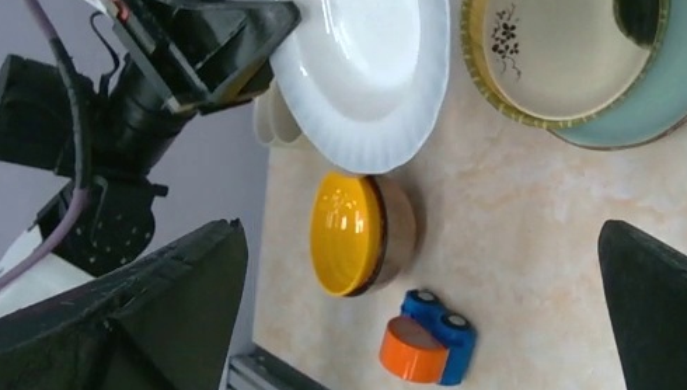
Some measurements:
(1) Give me the range from the camera to the spot at (673, 313). Report lengths in cm.
Solution: 9.7
(2) Camera distance of the spot at (154, 25) (cm)?
Solution: 40.8
(3) Depth estimate for the spot at (485, 306), please. Report lengths in cm.
Solution: 54.4
(4) If I'm looking through this camera, how far away is the spot at (241, 18) (cm)?
Solution: 38.8
(5) Now determine: the spot at (324, 313) or the spot at (206, 94), which is farther from the camera?
Solution: spot at (324, 313)
(6) What distance separates the spot at (473, 310) from the camera (cm)?
Solution: 55.8
